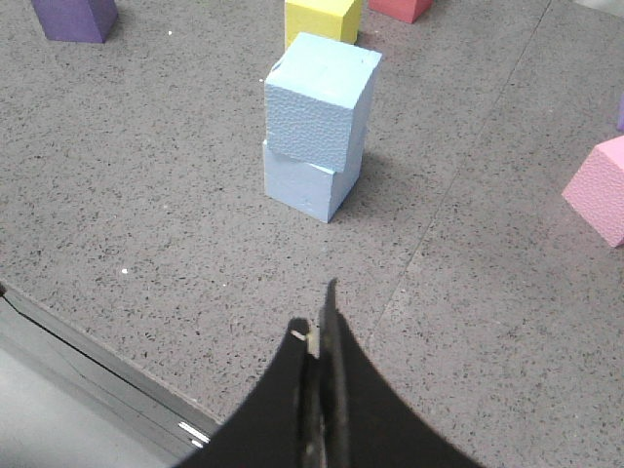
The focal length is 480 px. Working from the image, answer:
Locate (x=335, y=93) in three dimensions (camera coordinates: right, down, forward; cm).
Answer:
(1.7, -8.0, 29.8)

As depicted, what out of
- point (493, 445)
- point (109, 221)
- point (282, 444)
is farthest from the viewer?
point (109, 221)

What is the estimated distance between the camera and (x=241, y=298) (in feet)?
1.124

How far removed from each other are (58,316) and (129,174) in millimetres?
133

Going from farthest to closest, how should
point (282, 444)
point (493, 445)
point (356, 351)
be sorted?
point (493, 445) > point (356, 351) > point (282, 444)

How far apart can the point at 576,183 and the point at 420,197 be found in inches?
4.89

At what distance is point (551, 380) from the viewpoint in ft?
1.038

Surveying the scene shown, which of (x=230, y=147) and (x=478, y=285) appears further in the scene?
(x=230, y=147)

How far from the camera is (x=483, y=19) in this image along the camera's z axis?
1.891 feet

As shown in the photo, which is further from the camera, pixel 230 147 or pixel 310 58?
pixel 230 147

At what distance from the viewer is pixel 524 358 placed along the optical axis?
32.5 centimetres

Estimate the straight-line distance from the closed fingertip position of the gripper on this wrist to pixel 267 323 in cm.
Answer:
22.1

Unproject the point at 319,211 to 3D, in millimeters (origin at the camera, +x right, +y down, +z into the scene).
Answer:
(8, -9, 377)

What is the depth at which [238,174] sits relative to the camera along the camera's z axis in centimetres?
41.3

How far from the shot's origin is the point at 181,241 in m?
0.370

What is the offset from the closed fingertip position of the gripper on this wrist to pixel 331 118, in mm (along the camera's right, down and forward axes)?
(12, -98, 187)

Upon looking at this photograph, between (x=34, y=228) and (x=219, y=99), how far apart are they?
201 mm

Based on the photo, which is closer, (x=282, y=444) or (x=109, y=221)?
(x=282, y=444)

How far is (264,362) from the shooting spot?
1.038ft

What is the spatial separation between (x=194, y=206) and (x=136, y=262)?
0.213 ft

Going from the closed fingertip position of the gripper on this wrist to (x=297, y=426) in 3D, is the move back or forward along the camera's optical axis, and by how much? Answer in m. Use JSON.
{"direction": "back", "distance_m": 0.045}

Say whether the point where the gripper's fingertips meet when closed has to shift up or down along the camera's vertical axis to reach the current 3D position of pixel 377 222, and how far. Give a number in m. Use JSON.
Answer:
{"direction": "up", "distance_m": 0.032}

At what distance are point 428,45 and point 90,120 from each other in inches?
14.33

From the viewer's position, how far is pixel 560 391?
0.312m

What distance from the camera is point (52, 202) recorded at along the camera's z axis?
38.7 centimetres

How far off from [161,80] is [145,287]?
0.236 m

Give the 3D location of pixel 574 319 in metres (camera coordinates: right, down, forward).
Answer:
(0.189, 0.069, 0.344)
